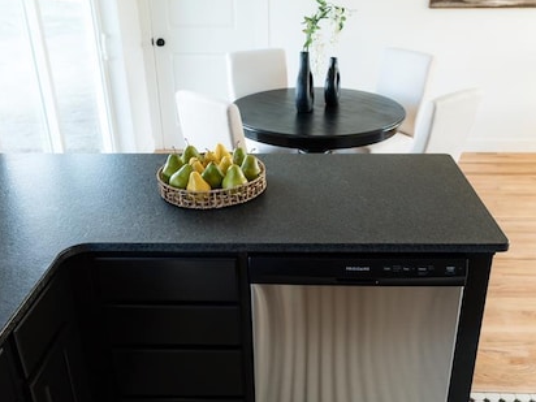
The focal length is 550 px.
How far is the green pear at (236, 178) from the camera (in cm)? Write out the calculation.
Edge pixels: (221, 182), (248, 182)
Real size ≈ 7.8 cm
Size in pixels = 248 − 221 = 27 px
Depth = focal length × real size ÷ size in pixels = 550 × 7.8 ÷ 27 = 158.9 cm
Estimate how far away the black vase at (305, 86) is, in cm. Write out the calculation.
Edge pixels: (304, 50), (304, 114)
Real size ≈ 34.4 cm
Size in pixels = 114 − 50 = 64 px
Depth = focal length × real size ÷ size in pixels = 550 × 34.4 ÷ 64 = 295.6 cm
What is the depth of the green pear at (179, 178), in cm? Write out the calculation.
Edge pixels: (186, 164), (177, 188)
Real size ≈ 7.8 cm
Size in pixels = √((186 − 177)² + (188 − 164)²) = 26 px
Depth = focal length × real size ÷ size in pixels = 550 × 7.8 ÷ 26 = 165.0 cm
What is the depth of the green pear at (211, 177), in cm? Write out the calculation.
Edge pixels: (205, 166), (221, 188)
Real size ≈ 8.0 cm
Size in pixels = √((221 − 205)² + (188 − 166)²) = 27 px
Depth = focal length × real size ÷ size in pixels = 550 × 8.0 ÷ 27 = 163.0 cm
